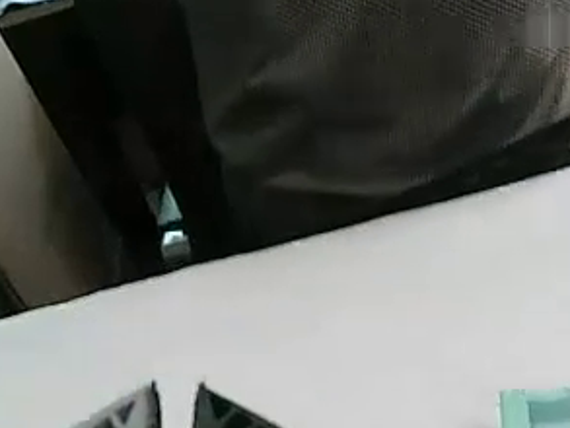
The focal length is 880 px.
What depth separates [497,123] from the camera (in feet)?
2.392

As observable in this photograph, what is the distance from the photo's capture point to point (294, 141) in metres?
0.737

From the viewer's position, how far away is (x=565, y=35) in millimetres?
704

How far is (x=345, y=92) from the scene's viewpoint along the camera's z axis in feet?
2.320

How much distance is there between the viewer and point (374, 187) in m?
0.759

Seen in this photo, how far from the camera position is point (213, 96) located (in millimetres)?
724

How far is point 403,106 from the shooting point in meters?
0.721

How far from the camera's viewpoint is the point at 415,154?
2.438 feet
